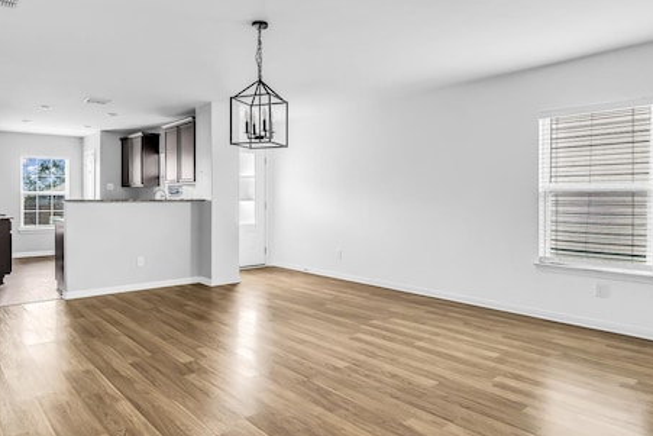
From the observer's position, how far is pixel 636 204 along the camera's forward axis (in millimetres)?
4287

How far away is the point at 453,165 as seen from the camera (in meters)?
5.50

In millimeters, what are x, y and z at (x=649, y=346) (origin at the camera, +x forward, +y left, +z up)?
(4001, -2513, -1003)

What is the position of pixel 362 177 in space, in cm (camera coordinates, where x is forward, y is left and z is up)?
(652, -48, 56)

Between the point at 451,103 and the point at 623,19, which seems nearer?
the point at 623,19

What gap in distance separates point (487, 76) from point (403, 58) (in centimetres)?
116

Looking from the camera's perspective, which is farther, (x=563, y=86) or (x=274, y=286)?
(x=274, y=286)

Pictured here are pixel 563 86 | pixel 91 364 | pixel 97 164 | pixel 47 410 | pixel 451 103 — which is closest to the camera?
pixel 47 410

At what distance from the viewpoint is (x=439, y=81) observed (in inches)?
206

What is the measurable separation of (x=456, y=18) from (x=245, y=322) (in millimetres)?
3087

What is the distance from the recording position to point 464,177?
5.41 metres

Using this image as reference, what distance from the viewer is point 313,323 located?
4.48m

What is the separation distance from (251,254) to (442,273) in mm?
3306

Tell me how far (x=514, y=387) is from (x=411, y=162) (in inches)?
131

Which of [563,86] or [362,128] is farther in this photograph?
[362,128]

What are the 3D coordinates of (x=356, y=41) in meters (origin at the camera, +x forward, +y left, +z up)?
(3.84, -0.24, 1.43)

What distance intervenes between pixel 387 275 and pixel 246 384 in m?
3.53

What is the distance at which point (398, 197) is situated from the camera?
608 centimetres

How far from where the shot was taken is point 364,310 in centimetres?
505

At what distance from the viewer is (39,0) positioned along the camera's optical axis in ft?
9.36

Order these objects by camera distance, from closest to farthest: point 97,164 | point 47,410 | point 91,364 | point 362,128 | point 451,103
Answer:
point 47,410
point 91,364
point 451,103
point 362,128
point 97,164

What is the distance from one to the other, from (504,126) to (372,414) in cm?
351

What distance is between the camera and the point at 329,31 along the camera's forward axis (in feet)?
11.8
